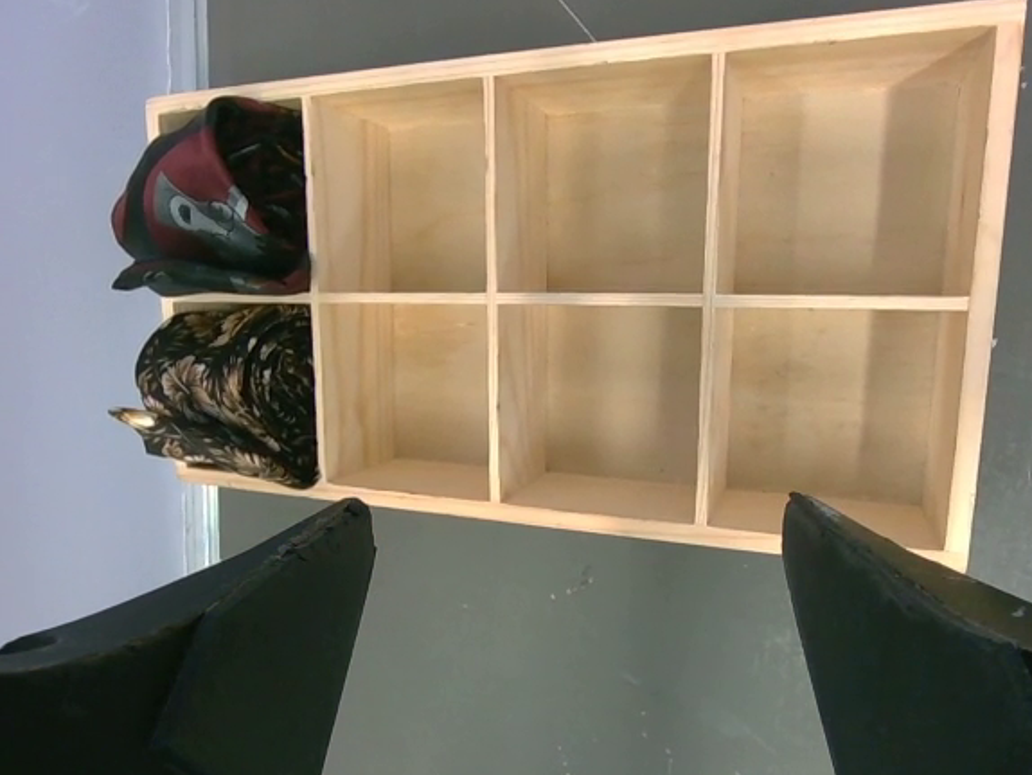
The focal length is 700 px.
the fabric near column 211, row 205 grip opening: 7 cm
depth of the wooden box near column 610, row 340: 29 cm
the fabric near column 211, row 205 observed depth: 25 cm
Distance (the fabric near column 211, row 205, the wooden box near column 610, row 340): 16 cm
